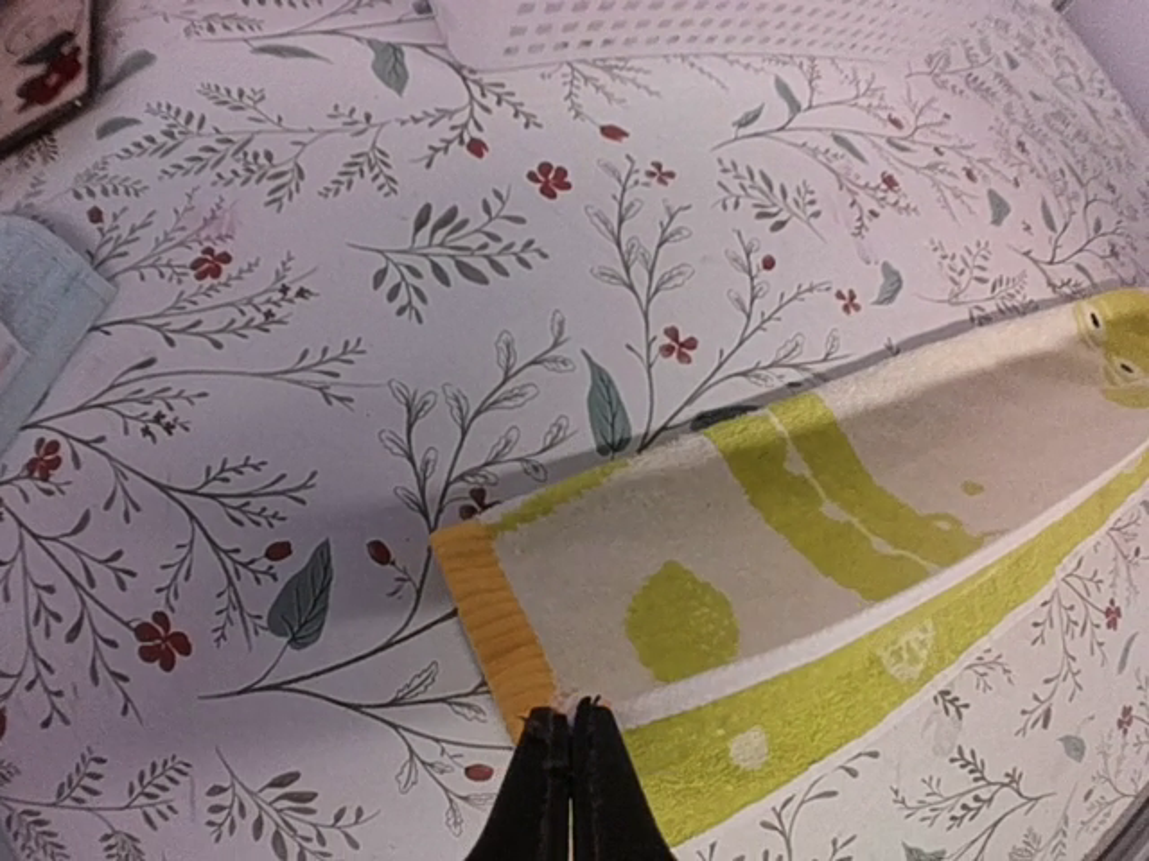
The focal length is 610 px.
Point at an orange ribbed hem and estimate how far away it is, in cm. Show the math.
Location: (521, 677)
Endpoints: (468, 638), (525, 615)
Size in pixels = √((525 − 468)² + (638 − 615)²) = 61 px
True size ≈ 1.6 cm
Depth = focal length × true size ÷ size in pixels = 610 × 1.6 ÷ 61 = 16.0 cm
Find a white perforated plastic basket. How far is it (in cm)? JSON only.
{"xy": [492, 34], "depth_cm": 19.4}
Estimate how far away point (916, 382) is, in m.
0.220
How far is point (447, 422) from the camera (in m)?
0.185
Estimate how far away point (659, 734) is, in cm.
15.8
